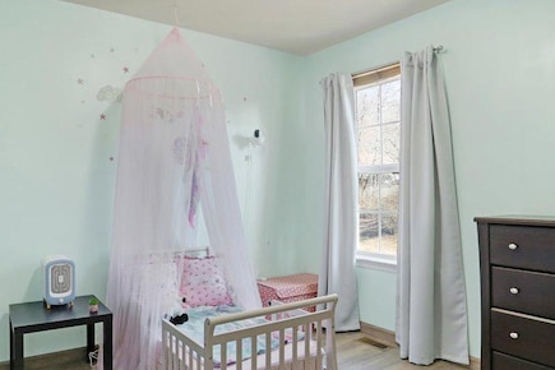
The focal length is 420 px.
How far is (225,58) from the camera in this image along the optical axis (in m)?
3.88

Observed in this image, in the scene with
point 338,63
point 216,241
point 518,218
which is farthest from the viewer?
point 338,63

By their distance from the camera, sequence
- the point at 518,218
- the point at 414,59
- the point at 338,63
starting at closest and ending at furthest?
the point at 518,218, the point at 414,59, the point at 338,63

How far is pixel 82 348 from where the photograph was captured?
3.07 metres

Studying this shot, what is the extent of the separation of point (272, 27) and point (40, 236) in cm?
245

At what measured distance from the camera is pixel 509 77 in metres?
2.89

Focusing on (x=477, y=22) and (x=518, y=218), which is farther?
(x=477, y=22)

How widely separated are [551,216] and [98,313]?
2.84 metres

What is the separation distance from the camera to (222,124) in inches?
113

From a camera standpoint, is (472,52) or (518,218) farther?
(472,52)

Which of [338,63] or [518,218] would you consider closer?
[518,218]

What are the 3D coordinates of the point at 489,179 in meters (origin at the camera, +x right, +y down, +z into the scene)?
(1.45, -0.03, 2.97)

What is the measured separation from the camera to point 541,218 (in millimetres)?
2279

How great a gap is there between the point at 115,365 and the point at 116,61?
7.29 ft

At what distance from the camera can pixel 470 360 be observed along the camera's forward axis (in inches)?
117

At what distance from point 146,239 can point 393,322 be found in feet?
7.06

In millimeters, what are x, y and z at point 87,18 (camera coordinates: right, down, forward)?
(-1412, -1229, 3167)

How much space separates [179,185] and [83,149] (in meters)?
0.98

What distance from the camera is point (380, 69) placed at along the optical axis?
3.67m

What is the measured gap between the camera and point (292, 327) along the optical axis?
7.31ft

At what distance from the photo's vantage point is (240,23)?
3.53 m

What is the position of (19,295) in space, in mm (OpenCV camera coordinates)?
(-1792, 767, 2839)

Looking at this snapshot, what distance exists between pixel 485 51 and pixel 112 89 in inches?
106
